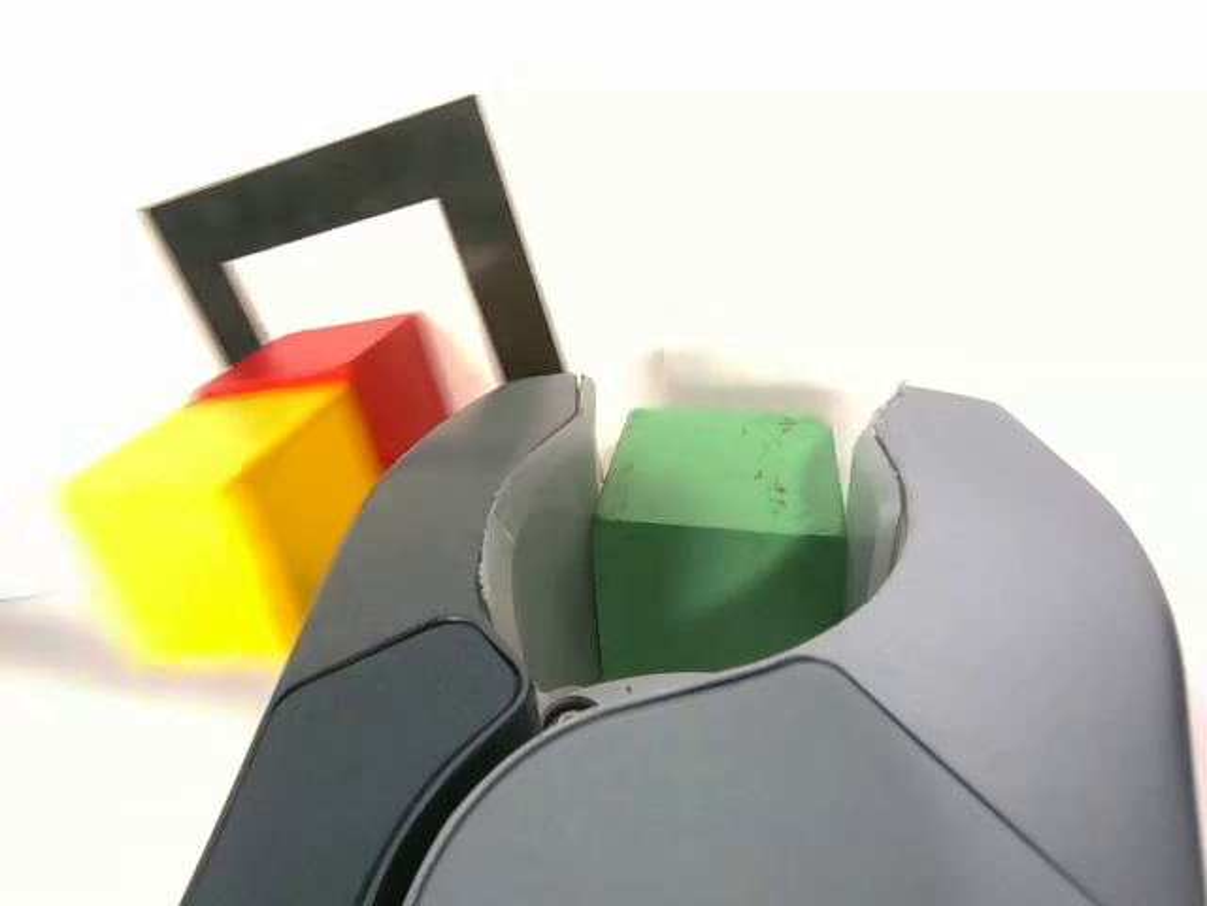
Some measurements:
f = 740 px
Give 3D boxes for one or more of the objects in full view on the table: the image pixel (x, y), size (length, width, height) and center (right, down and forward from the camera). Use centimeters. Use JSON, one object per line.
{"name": "yellow cube", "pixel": [212, 535], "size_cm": [4.0, 3.9, 8.1], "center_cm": [-6.8, 0.3, 16.6]}
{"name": "red cube", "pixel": [389, 365], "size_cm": [4.5, 2.3, 4.0], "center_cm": [-5.9, -2.2, 17.5]}

